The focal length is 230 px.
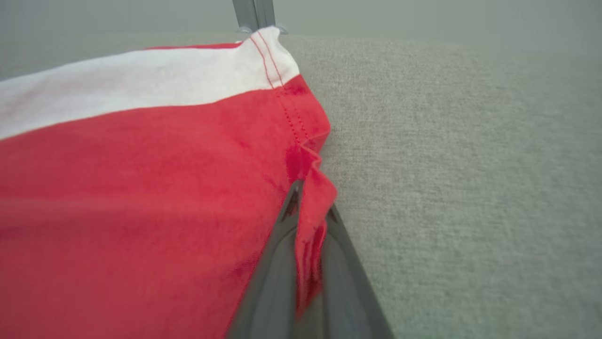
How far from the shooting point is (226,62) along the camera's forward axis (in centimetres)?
13.4

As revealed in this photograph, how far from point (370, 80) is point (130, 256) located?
5.80 inches

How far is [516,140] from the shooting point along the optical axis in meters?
0.111

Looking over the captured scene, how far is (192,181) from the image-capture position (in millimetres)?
100

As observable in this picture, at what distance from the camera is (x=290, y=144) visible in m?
0.107

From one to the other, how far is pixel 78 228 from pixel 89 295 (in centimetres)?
2.9

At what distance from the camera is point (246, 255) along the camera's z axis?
83 millimetres

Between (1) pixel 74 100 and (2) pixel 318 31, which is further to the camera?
(2) pixel 318 31

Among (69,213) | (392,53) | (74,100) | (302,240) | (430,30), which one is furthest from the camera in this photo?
(430,30)

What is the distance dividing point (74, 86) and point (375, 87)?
0.576ft

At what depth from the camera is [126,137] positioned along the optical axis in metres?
0.116

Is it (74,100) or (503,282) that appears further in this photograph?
(74,100)

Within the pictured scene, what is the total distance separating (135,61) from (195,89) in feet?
0.148

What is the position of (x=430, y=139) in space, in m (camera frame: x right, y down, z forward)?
(0.063, -0.014, 0.111)

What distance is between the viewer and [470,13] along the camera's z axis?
1.275ft

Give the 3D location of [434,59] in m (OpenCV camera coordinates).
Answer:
(0.090, -0.073, 0.154)

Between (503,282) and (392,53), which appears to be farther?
(392,53)

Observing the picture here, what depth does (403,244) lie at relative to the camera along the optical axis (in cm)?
8.4

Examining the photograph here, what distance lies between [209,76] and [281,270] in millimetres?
116

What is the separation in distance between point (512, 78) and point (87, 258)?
0.238m

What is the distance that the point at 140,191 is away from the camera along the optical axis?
9.9 centimetres

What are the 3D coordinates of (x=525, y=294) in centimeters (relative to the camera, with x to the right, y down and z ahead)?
(7.6, 4.2, 7.5)

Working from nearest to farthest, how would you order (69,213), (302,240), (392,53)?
(302,240)
(69,213)
(392,53)
